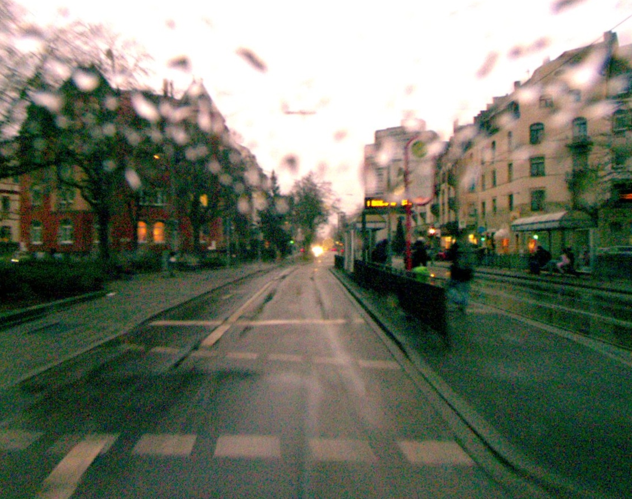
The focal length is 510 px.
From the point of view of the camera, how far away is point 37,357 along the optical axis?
7.84 metres

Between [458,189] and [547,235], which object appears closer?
[547,235]

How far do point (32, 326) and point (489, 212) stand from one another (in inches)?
2472

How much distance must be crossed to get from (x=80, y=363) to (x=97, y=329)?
2991mm

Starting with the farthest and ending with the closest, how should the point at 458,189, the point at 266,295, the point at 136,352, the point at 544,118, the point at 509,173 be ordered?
1. the point at 458,189
2. the point at 509,173
3. the point at 544,118
4. the point at 266,295
5. the point at 136,352

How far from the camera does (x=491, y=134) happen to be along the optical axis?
6681cm

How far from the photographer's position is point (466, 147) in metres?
77.4

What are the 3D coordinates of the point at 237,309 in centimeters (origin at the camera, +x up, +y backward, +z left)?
(-169, -1414, 232)

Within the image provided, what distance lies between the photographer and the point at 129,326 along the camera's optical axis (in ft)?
35.4

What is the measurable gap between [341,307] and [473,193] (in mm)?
59717

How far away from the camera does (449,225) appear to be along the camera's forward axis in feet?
268

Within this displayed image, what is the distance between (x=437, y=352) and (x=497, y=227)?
6001cm

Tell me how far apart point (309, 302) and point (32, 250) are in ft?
144

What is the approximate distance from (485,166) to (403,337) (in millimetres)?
62714

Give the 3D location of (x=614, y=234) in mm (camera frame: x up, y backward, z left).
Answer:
(1361, -54540, -28081)

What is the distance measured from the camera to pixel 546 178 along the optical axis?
55741 mm

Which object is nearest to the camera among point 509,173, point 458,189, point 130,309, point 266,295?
point 130,309

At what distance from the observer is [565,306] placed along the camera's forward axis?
24.4 m

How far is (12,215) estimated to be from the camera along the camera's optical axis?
192 feet

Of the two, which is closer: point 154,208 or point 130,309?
point 130,309

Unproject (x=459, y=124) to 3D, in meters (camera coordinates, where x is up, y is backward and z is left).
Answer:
(18.40, -79.55, -20.18)

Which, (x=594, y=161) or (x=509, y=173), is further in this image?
(x=509, y=173)

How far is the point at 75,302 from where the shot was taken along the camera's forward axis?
13.1 metres
